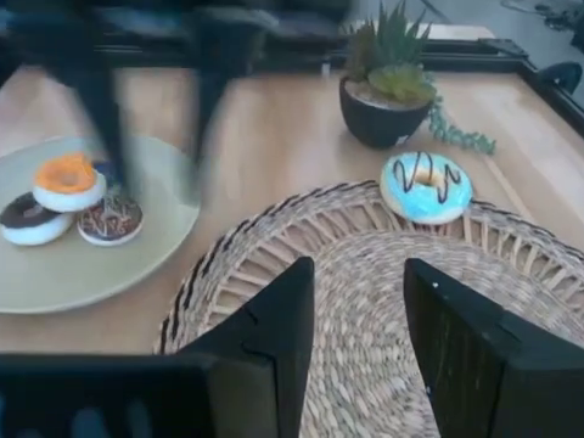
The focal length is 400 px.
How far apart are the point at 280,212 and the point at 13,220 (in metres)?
0.20

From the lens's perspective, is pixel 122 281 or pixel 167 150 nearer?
pixel 122 281

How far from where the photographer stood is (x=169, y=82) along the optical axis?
1.703 ft

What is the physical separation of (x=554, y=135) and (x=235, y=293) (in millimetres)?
444

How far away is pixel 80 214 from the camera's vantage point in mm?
324

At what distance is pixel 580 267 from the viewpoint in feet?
1.06

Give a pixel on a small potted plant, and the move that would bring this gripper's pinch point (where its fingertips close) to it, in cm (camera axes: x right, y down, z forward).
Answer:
(397, 85), offset (9.0, -15.3, 28.3)

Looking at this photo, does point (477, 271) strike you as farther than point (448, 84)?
No

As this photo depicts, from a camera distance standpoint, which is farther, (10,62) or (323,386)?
(10,62)

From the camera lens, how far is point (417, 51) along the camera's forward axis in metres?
0.41

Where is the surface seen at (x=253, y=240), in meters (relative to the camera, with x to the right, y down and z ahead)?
(-0.031, 0.017, 0.327)

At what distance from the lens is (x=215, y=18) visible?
0.554ft

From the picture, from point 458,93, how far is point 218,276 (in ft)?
1.42

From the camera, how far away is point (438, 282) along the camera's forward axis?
86 mm

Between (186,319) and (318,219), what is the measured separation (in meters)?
0.14

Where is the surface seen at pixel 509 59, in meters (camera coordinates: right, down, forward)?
(0.324, -0.239, 0.568)

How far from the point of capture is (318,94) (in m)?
0.52

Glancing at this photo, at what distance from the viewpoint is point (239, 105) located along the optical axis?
0.49 metres
